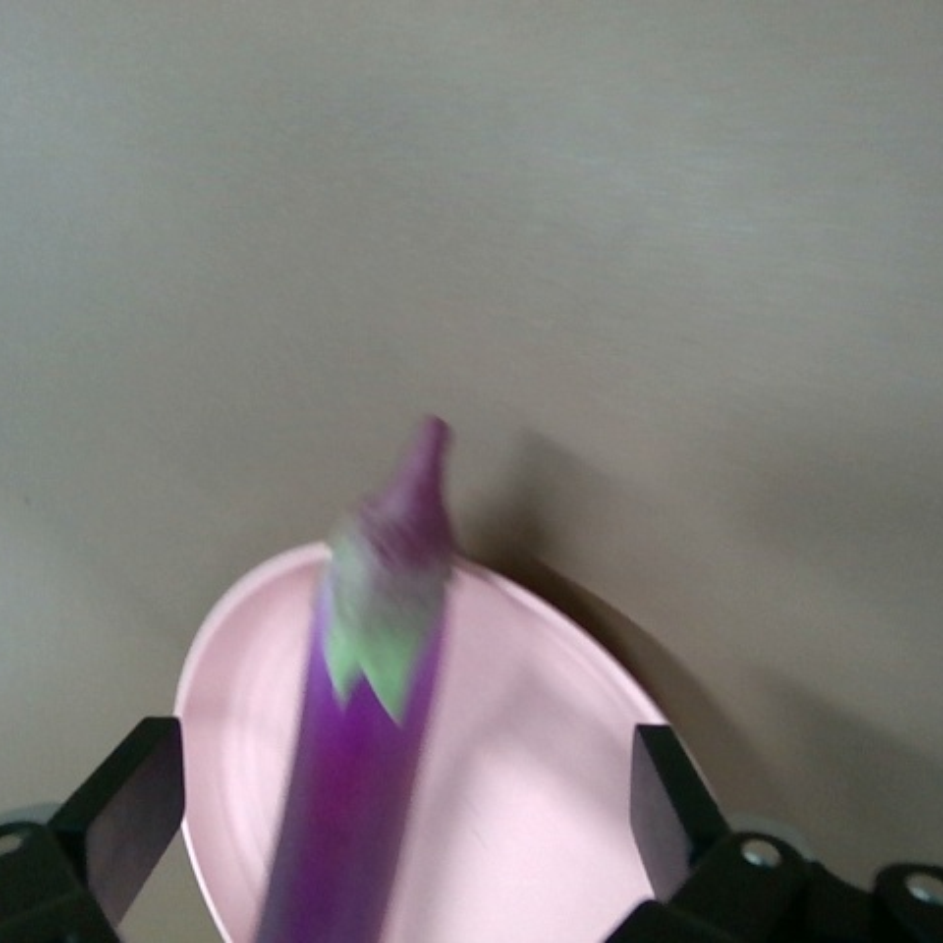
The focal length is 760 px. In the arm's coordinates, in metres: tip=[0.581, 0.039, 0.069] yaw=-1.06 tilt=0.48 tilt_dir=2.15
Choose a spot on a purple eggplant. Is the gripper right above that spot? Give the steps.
Purple eggplant: pixel (378, 627)
Spot straight below the gripper: (526, 666)
Gap right in the image ≈ -0.014 m
Gap up in the image ≈ 0.026 m
Image right, in the arm's axes = (cos(yaw), sin(yaw)) = (cos(-1.06), sin(-1.06)) = (0.489, -0.872)
Image up, in the arm's axes = (-sin(yaw), cos(yaw)) = (0.872, 0.489)
Move = gap right * image right + gap up * image up = -0.014 * (0.489, -0.872) + 0.026 * (0.872, 0.489) = (0.016, 0.025) m
Target = tip + move = (0.581, 0.039) + (0.016, 0.025) = (0.597, 0.064) m
Length of the move = sqrt(0.016^2 + 0.025^2) = 0.030 m
Lined up (within 0.02 m)? 0.030 >= 0.02, so no
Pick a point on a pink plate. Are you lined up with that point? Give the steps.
Pink plate: pixel (517, 853)
Spot straight below the gripper: (526, 666)
Gap right in the image ≈ -0.005 m
Gap up in the image ≈ -0.062 m
Image right, in the arm's axes = (cos(yaw), sin(yaw)) = (cos(-1.06), sin(-1.06)) = (0.489, -0.872)
Image up, in the arm's axes = (-sin(yaw), cos(yaw)) = (0.872, 0.489)
Move = gap right * image right + gap up * image up = -0.005 * (0.489, -0.872) + (-0.062) * (0.872, 0.489) = (-0.057, -0.026) m
Target = tip + move = (0.581, 0.039) + (-0.057, -0.026) = (0.524, 0.013) m
Length of the move = sqrt((-0.057)^2 + (-0.026)^2) = 0.063 m
Lined up (within 0.02 m)? 0.063 >= 0.02, so no
